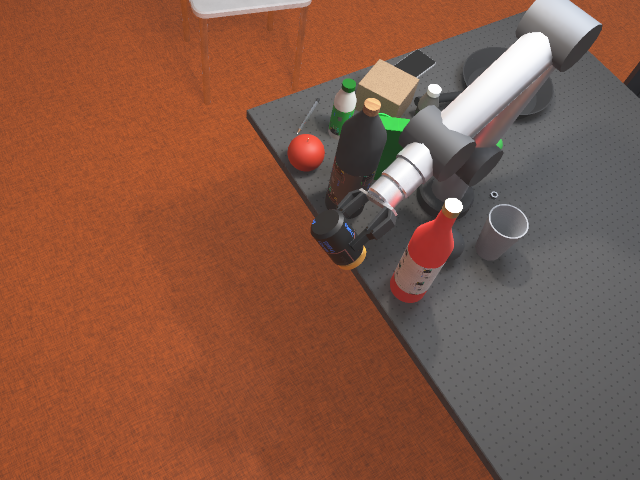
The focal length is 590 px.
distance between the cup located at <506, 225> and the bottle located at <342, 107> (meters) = 0.44
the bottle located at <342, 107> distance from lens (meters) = 1.32
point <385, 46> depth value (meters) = 2.77
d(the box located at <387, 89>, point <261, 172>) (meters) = 1.00
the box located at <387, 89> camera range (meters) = 1.40
